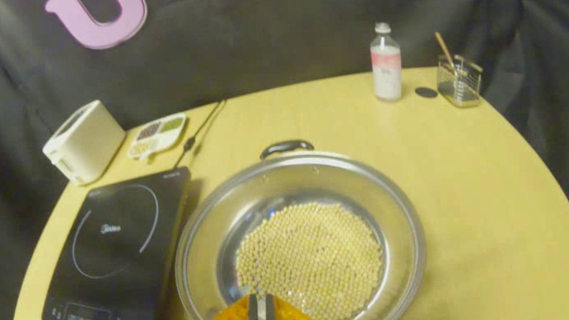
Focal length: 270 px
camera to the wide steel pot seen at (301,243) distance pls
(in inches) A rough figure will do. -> ~12 in
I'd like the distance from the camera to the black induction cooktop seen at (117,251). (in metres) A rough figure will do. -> ~0.30 m
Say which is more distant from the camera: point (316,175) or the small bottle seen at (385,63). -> the small bottle seen at (385,63)
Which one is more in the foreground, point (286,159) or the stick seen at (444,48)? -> point (286,159)
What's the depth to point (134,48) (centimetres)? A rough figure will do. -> ~55 cm
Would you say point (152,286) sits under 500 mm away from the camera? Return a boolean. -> true
